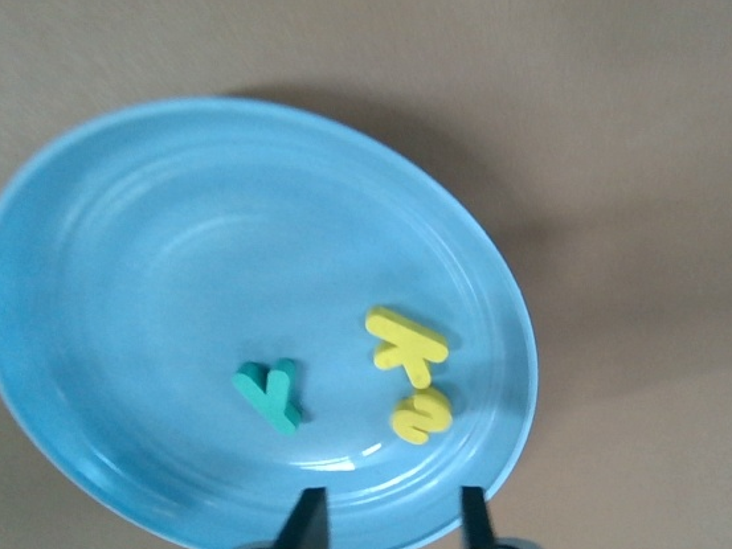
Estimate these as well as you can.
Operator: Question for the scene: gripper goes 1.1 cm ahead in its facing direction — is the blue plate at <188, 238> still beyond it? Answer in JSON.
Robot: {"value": true}
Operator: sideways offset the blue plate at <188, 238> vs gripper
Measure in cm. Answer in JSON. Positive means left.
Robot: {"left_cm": 7.3}
